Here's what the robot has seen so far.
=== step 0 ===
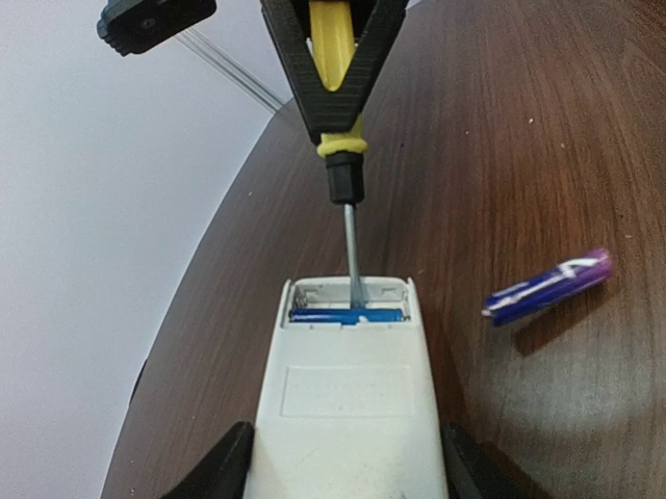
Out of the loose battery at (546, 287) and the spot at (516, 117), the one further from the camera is the spot at (516, 117).
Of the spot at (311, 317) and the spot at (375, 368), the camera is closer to the spot at (375, 368).
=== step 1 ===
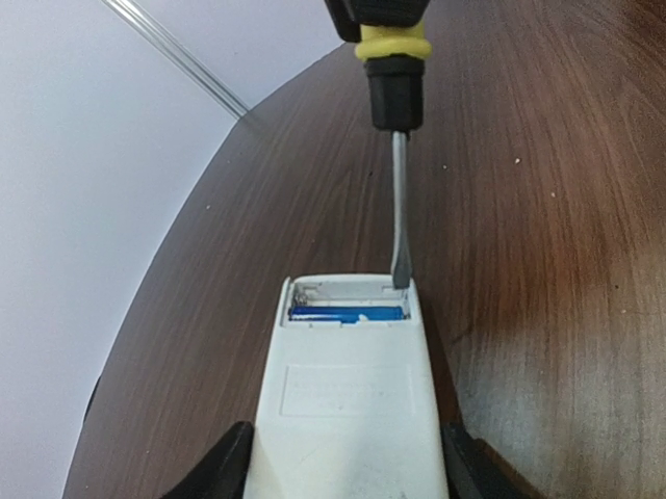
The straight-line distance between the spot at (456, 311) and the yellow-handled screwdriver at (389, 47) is 10cm.
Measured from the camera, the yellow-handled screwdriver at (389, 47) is 7cm away.
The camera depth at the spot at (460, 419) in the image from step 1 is 11cm.
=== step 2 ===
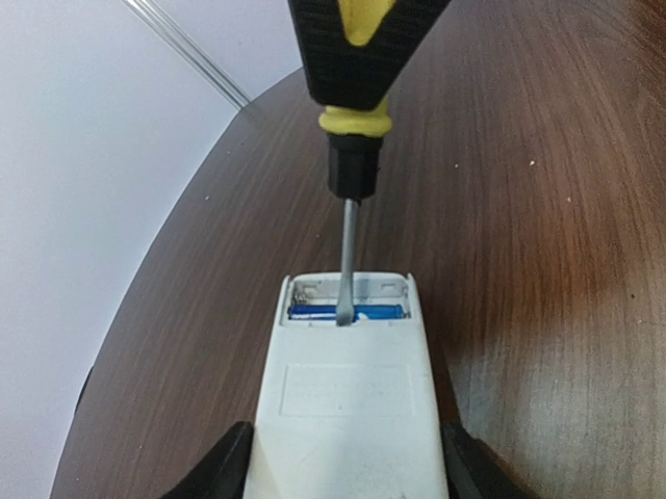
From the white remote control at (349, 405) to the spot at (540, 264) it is 9cm.
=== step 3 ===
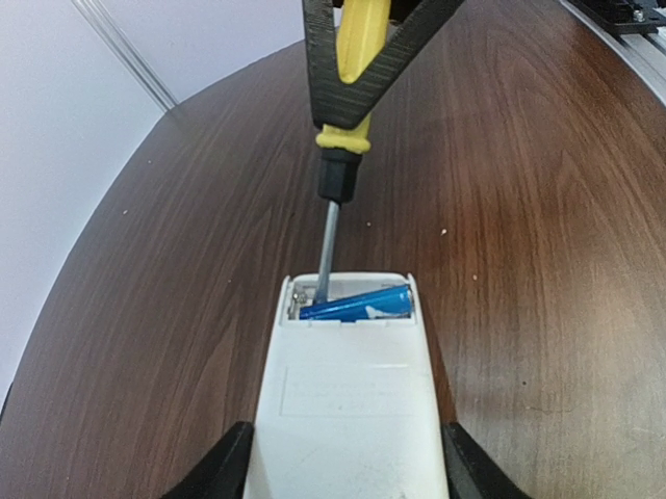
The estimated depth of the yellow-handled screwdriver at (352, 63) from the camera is 10cm.
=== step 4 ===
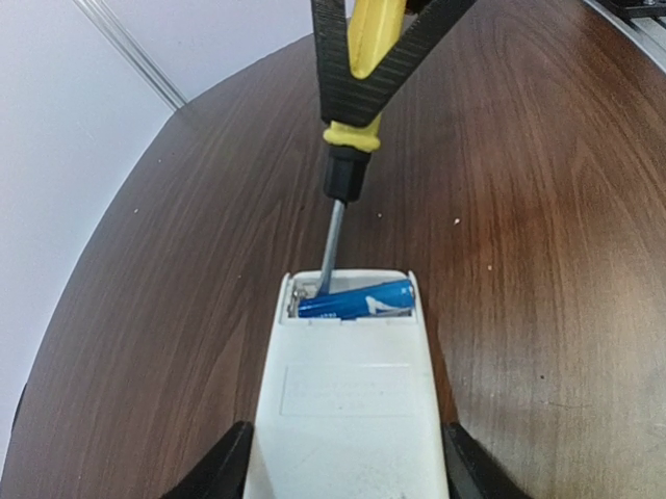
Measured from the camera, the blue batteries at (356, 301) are 13cm away.
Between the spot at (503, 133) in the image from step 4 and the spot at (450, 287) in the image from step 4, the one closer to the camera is the spot at (450, 287) in the image from step 4.
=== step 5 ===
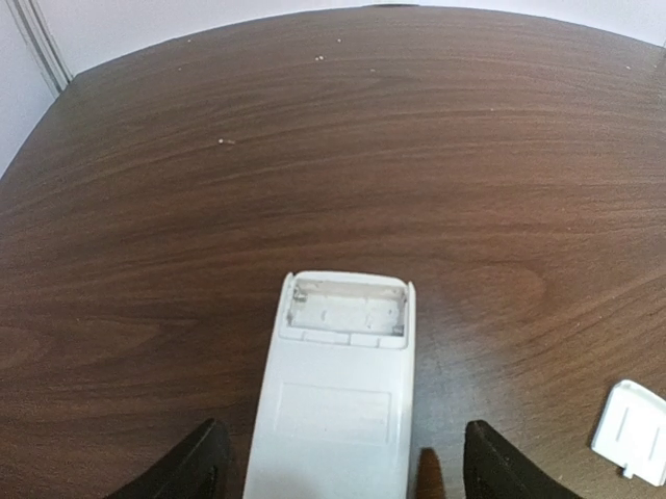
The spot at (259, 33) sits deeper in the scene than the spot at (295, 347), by 23cm.
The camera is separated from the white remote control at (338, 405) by 10cm.
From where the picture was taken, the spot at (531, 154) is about 21cm away.
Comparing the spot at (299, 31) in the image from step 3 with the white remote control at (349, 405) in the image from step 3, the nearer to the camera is the white remote control at (349, 405) in the image from step 3.
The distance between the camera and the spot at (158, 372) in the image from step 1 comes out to 28cm.
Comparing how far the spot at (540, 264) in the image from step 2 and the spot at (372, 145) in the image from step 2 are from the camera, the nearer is the spot at (372, 145) in the image from step 2.
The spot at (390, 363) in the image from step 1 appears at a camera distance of 10cm.
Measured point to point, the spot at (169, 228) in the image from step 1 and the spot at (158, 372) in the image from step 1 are 36cm apart.
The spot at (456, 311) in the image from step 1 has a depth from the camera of 13cm.
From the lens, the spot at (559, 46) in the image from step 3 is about 21cm away.
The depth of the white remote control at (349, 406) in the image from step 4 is 9cm.
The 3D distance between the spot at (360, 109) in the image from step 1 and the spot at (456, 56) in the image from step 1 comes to 10cm.
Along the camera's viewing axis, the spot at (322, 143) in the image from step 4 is 25cm out.
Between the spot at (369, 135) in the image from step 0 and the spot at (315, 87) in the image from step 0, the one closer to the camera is the spot at (315, 87) in the image from step 0.
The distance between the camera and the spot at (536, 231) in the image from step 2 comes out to 12cm.
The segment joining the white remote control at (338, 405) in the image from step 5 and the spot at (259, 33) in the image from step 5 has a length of 41cm.
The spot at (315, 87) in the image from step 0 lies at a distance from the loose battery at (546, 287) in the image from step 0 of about 10cm.
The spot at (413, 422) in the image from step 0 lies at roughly 9cm from the camera.
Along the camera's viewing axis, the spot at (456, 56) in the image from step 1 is 25cm out.
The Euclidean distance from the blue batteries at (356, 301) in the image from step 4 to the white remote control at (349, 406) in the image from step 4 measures 5cm.
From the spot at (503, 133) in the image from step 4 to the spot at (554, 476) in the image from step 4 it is 17cm.
